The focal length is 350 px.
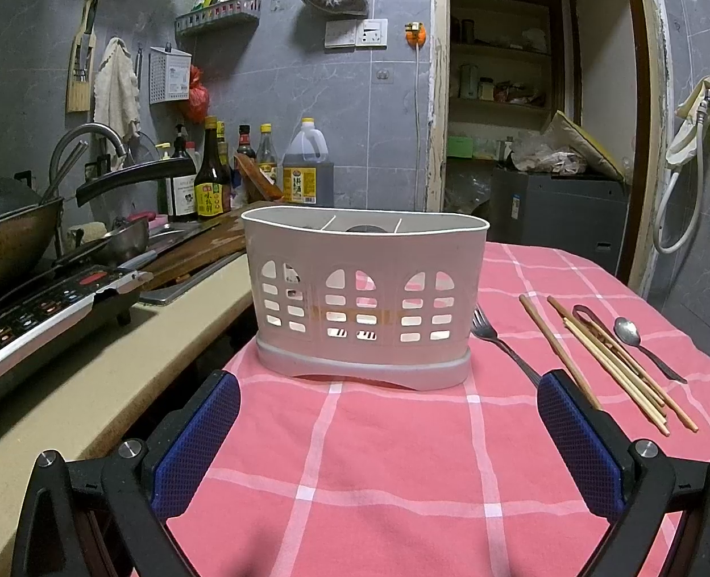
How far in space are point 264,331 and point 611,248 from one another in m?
1.455

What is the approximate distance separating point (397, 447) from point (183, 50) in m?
1.170

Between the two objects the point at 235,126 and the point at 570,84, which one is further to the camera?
the point at 570,84

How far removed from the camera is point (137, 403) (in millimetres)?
234

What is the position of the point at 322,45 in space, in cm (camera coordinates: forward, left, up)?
(79.1, 10.6, 66.4)

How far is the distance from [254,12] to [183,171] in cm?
69.8

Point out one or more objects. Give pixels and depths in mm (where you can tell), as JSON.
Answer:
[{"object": "pink checked tablecloth", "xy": [384, 486], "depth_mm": 175}, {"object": "white slotted utensil caddy", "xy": [364, 290], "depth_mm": 239}, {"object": "metal spoon", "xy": [632, 339], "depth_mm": 297}, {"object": "metal fork", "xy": [490, 335], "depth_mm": 332}, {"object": "induction cooker", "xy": [25, 338]}, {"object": "beige counter", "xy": [99, 373], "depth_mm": 252}]

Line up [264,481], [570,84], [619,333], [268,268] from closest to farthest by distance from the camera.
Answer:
[264,481]
[268,268]
[619,333]
[570,84]

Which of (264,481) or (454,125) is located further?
(454,125)

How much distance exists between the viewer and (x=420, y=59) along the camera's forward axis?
0.766 m

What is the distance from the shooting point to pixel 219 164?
0.798 meters

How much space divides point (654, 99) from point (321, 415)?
121.3 cm

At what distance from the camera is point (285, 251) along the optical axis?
241 millimetres

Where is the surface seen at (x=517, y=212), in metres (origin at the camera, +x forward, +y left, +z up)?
(1.261, -0.644, 0.299)

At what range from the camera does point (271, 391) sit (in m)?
0.262

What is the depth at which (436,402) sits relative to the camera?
0.248 m

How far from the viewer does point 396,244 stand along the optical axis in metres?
0.221

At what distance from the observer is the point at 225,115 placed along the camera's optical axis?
0.917 m
